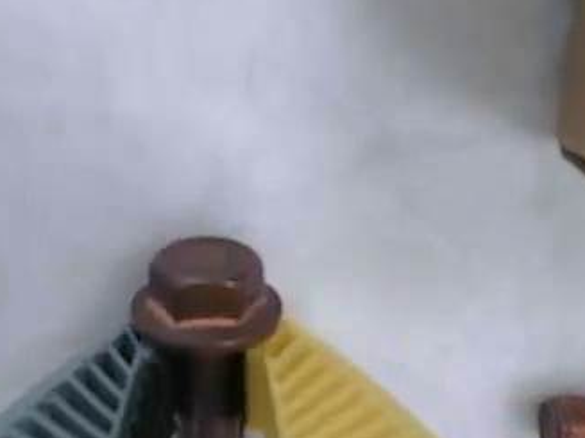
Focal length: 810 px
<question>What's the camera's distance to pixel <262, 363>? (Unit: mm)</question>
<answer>Its depth is about 109 millimeters.</answer>
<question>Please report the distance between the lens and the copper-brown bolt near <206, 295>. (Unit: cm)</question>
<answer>It's roughly 10.7 centimeters from the lens.</answer>
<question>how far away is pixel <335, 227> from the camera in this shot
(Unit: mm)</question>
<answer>The depth is 120 millimeters.</answer>
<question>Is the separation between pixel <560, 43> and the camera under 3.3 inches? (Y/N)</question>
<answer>N</answer>
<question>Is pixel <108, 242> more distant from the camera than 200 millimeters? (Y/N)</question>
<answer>N</answer>
